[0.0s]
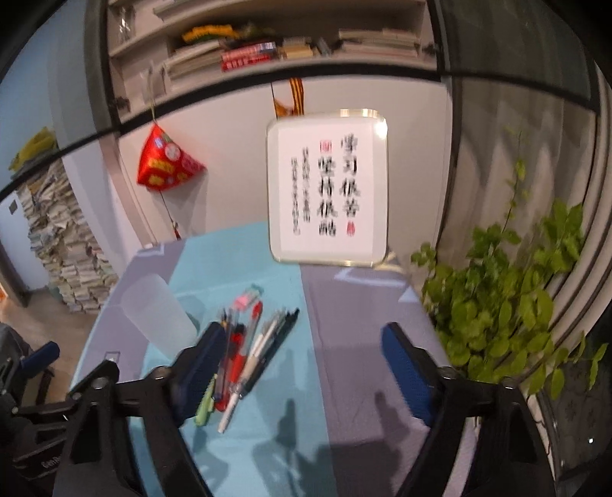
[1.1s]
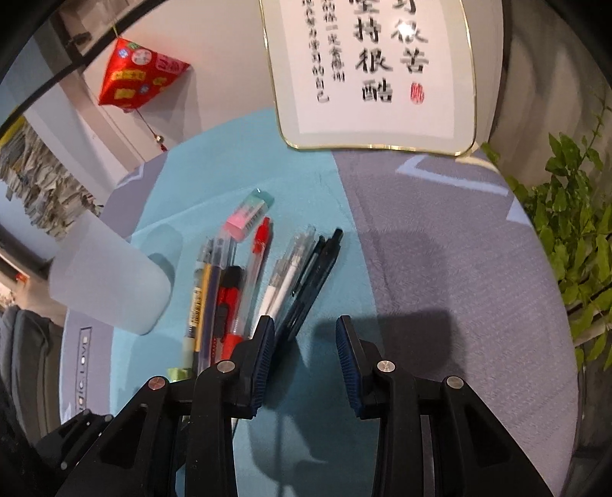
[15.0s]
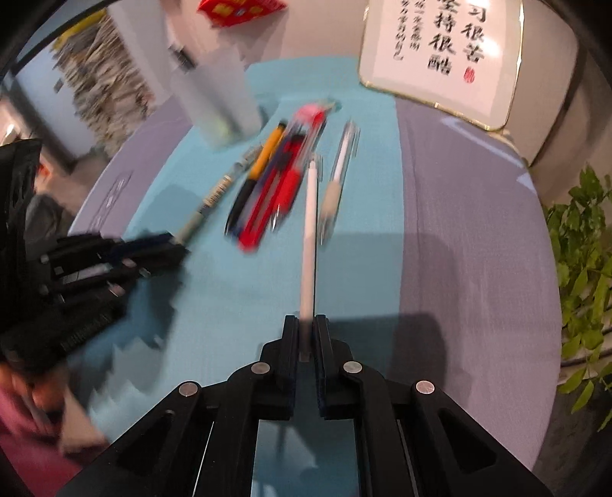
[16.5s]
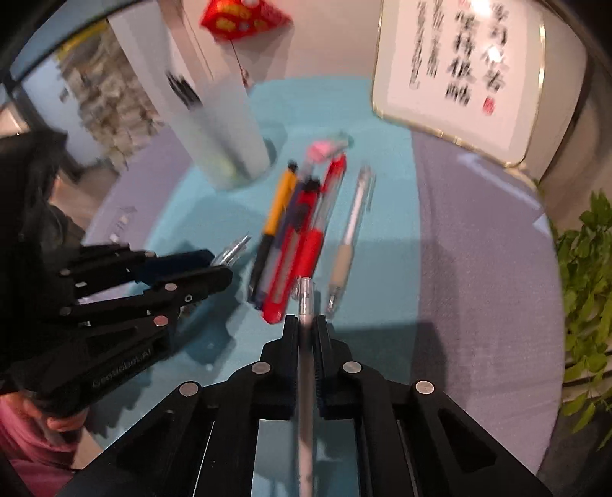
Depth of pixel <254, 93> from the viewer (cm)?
32.5
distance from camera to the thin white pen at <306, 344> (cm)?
11.7
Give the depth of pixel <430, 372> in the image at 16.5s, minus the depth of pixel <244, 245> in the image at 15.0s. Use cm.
-3.7
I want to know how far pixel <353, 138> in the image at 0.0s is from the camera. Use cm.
31.5
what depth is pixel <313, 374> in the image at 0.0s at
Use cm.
24.0
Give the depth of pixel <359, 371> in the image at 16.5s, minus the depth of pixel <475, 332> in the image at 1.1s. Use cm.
-3.4
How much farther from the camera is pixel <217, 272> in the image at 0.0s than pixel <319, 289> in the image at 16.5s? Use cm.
24.4
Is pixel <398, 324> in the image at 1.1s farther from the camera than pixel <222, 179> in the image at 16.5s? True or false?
False.
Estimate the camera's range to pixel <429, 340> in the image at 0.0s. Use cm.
24.6
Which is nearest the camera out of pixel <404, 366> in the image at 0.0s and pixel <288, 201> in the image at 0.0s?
pixel <404, 366> in the image at 0.0s
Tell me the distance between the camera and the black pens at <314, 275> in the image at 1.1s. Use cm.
14.8
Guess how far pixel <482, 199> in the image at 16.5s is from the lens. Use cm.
16.1
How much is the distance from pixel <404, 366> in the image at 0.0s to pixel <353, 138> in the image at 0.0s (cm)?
32.6
